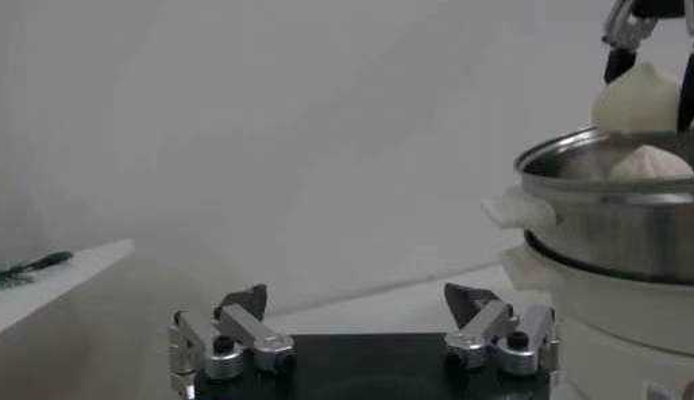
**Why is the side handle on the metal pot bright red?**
It isn't red; it's white.

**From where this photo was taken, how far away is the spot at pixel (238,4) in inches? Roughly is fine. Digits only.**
26

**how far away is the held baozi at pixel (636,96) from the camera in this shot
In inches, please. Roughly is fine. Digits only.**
14

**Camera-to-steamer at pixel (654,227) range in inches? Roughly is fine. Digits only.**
12

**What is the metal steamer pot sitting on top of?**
A white appliance base

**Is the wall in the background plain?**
Yes, the wall is plain and undecorated.

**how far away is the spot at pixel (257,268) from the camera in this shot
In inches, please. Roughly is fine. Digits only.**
30

